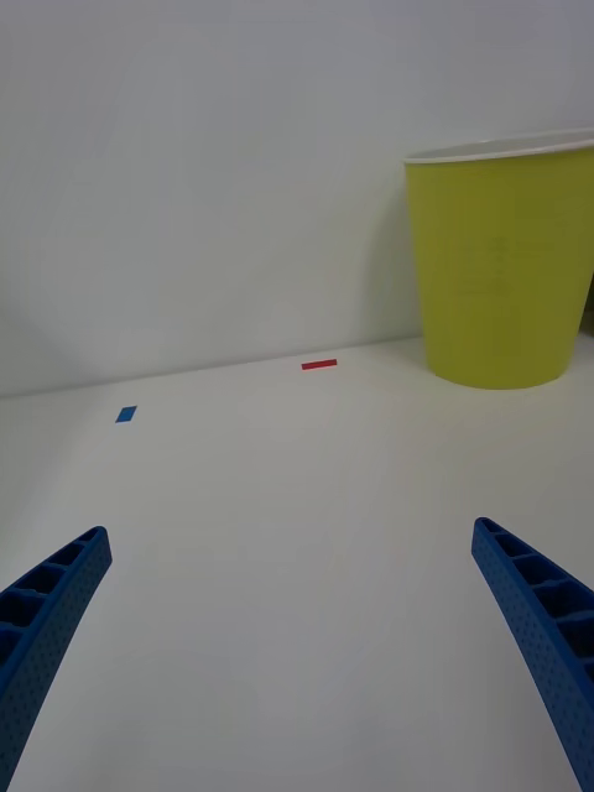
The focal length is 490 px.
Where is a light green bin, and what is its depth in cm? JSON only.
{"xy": [501, 272], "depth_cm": 44.8}
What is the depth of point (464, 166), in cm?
41.0
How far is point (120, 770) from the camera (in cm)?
23.3
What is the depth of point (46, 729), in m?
0.257
